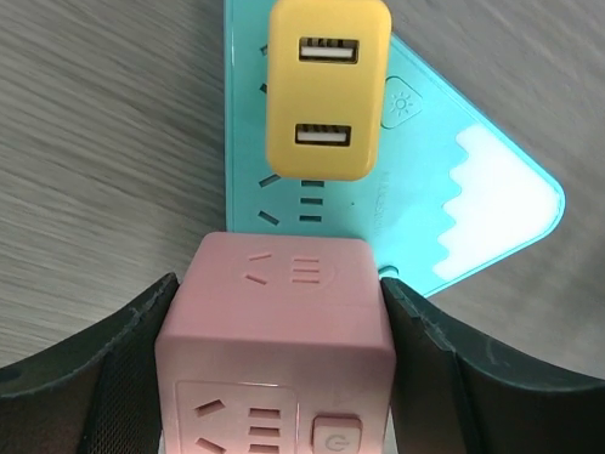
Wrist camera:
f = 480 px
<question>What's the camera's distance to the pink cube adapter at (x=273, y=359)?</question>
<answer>11.5 cm</answer>
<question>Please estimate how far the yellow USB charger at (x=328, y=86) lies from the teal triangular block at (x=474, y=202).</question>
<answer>6.7 cm</answer>
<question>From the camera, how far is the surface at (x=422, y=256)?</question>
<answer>16.9 cm</answer>
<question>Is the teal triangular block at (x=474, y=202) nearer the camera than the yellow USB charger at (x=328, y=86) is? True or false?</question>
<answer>false</answer>
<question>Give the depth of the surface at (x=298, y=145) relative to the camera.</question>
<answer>13.6 cm</answer>
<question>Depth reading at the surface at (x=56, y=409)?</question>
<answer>6.6 cm</answer>
